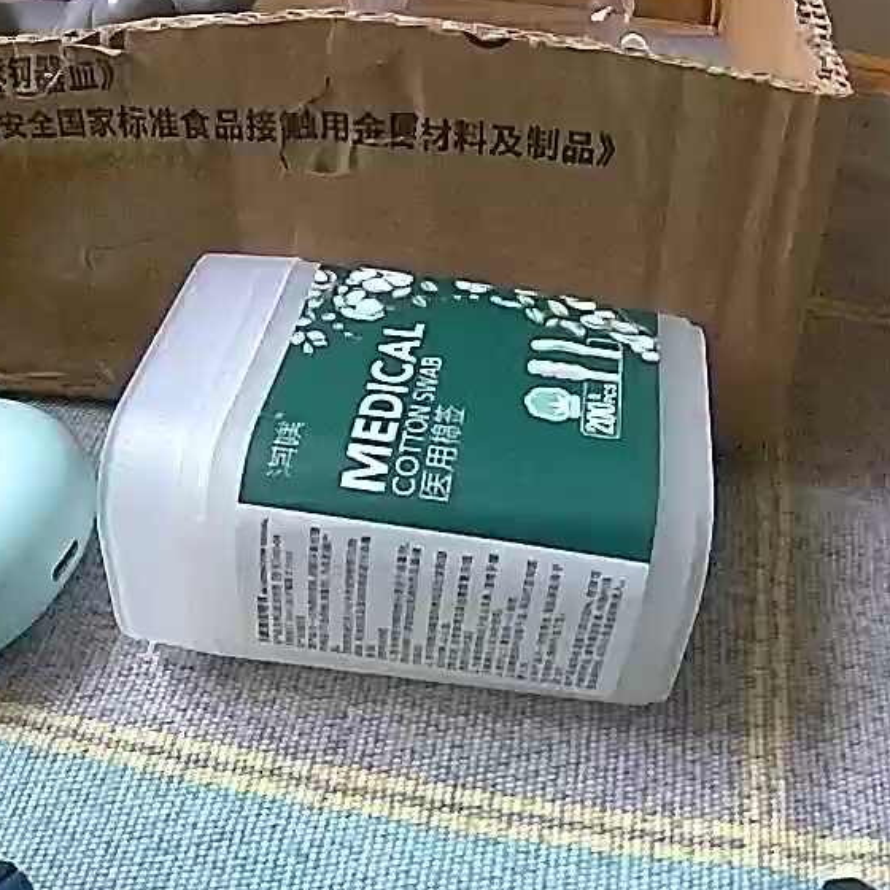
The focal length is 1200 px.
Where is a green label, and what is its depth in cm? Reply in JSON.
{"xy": [433, 406], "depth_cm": 16.1}
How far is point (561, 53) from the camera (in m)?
0.170
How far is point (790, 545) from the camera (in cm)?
20.6
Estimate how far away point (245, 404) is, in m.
0.160
